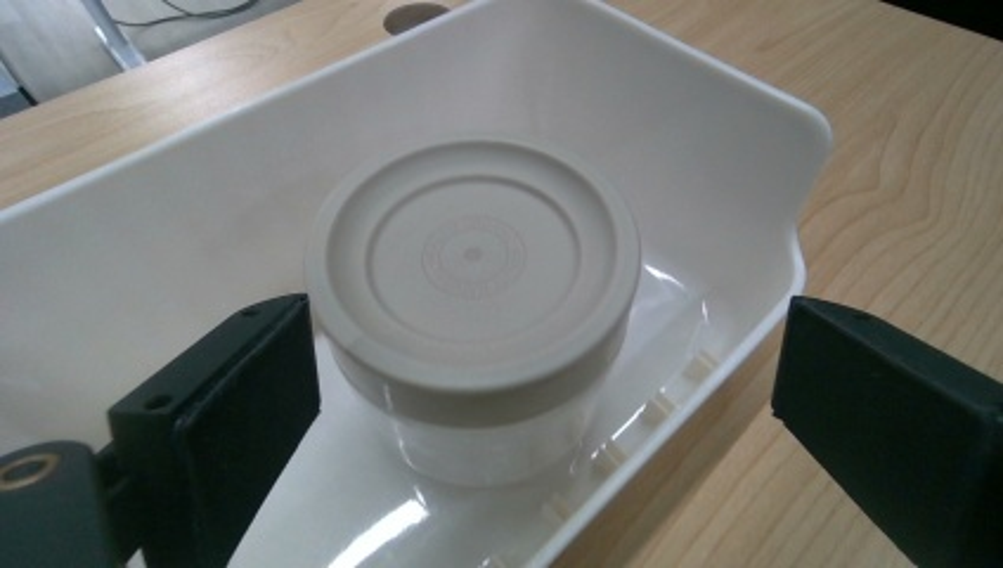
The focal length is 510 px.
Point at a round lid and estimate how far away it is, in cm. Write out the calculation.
Pixel: (474, 252)
Endpoints: (308, 282), (635, 282)
Size in pixels = 635 - 308 = 327 px
Actual size ≈ 7.4 cm
Depth = focal length * actual size / size in pixels = 510 * 7.4 / 327 = 11.5 cm
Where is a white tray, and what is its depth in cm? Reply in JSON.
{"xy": [157, 242], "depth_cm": 15.5}
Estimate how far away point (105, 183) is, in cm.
13.7
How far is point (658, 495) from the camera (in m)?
0.173
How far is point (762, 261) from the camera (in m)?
0.180
